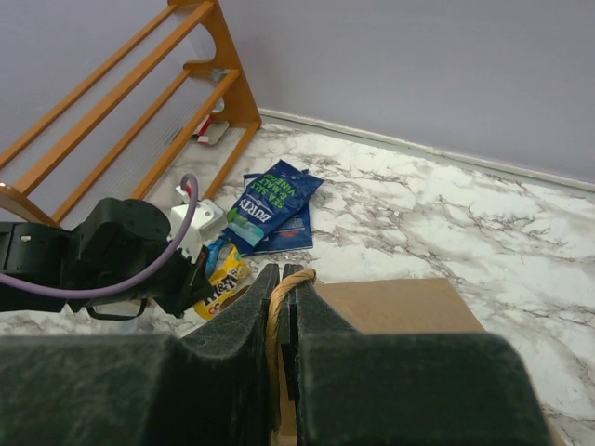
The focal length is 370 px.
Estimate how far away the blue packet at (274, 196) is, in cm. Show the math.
Physical span ≈ 17.7 cm
Opposite edges: (229, 236), (301, 173)
Span in the image = sqrt((301 - 229)^2 + (236 - 173)^2) = 96 px
Depth = focal length * physical span / span in the image = 370 * 17.7 / 96 = 68.2 cm
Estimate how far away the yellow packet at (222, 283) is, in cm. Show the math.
Physical span ≈ 11.1 cm
Opposite edges: (199, 315), (242, 259)
Span in the image = sqrt((242 - 199)^2 + (315 - 259)^2) = 71 px
Depth = focal length * physical span / span in the image = 370 * 11.1 / 71 = 57.8 cm
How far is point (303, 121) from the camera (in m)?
0.85
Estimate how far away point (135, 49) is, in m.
0.61
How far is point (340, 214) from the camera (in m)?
0.66
